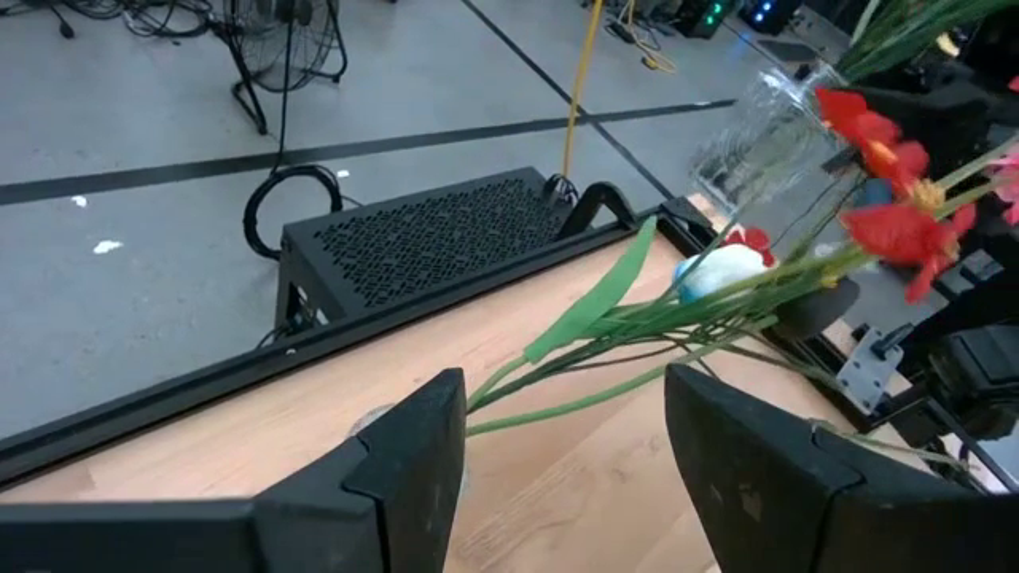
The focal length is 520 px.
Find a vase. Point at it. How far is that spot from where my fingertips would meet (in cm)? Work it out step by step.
Where the fingertips would meet: pixel (561, 381), depth ≈ 11.0 cm
Vase: pixel (773, 144), depth ≈ 30.9 cm
Forward = object depth − fingertip depth = 30.9 − 11.0 = 19.9 cm
Right of the fingertips ≈ 14.6 cm
Down from the fingertips ≈ -10.8 cm
Straight-line distance = √(forward² + right² + down²) = √(19.9² + 14.6² + (-10.8)²) = 26.9 cm
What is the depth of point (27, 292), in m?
1.136
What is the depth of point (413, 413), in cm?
8.3
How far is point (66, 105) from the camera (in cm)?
150.2
